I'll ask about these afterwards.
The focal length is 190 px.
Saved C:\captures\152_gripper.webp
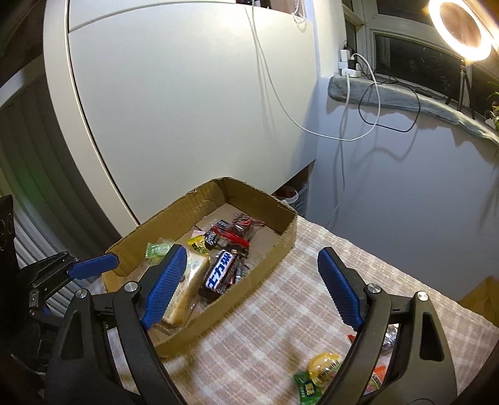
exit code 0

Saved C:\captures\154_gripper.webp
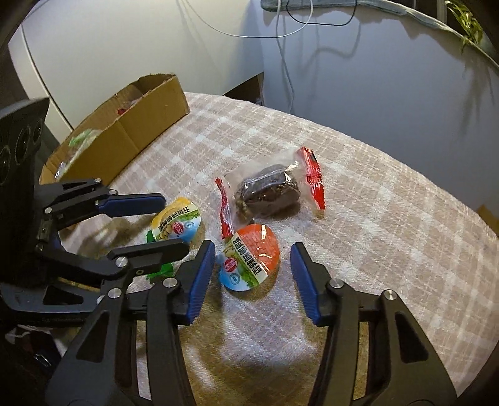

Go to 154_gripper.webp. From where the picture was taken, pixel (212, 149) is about 0.198 m away.
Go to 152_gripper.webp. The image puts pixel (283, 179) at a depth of 0.602 m.
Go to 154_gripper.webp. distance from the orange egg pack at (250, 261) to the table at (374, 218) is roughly 0.100 m
